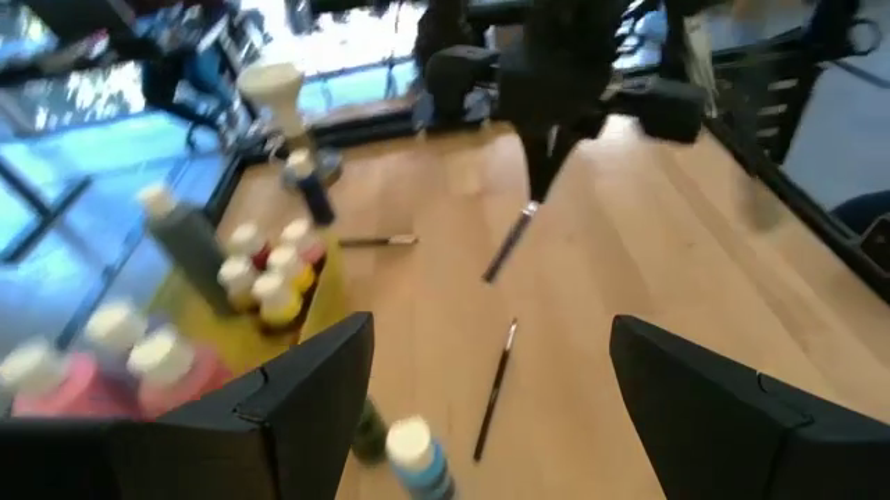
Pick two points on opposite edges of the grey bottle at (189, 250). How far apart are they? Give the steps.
Physical size ≈ 4.8 cm
Edges: (174, 262), (215, 231)
Size in pixels = sqrt((215 - 174)^2 + (262 - 231)^2) = 51 px
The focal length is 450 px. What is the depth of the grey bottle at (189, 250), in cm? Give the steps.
Distance from the camera = focal length * physical size / size in pixels = 450 * 4.8 / 51 = 42.4 cm
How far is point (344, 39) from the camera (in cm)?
299.4
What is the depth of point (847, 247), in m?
0.432
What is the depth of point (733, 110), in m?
0.744
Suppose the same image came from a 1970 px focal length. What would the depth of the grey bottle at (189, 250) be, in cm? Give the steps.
Distance from the camera = focal length * physical size / size in pixels = 1970 * 4.8 / 51 = 185.4 cm
